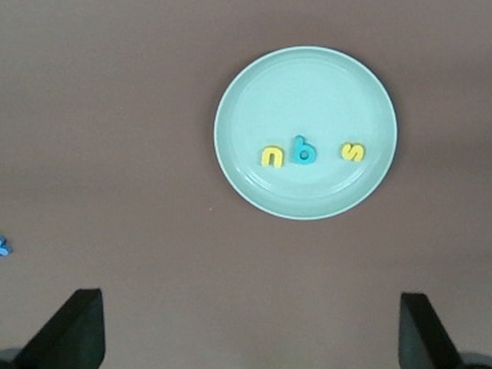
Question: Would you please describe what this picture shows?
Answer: A light teal plate holding two yellow toy letters and a blue one sits on a plain brownish-grey surface, with a small blue object at the left edge and dark gripper fingers at the bottom corners.

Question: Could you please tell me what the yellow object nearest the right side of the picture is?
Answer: It is a small yellow toy letter that looks like an "s".

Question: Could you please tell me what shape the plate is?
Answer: Round

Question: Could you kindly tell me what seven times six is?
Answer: Forty-two

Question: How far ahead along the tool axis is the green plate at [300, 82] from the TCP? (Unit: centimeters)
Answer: Something like 40.5 cm.

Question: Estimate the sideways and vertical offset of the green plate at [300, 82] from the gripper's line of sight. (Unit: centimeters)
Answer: 2.6 cm right and 5.2 cm up should do it.

